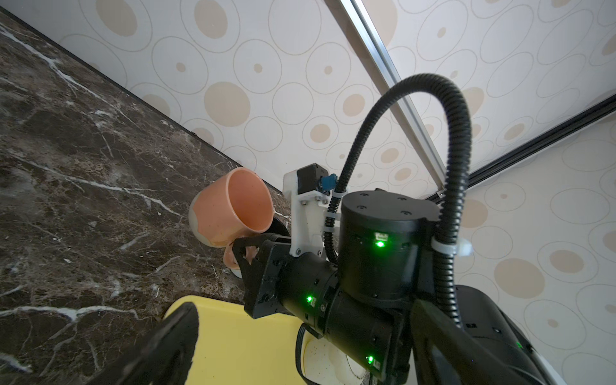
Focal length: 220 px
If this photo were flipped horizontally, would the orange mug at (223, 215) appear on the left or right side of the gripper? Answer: Right.
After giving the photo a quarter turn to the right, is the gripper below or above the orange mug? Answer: Below.
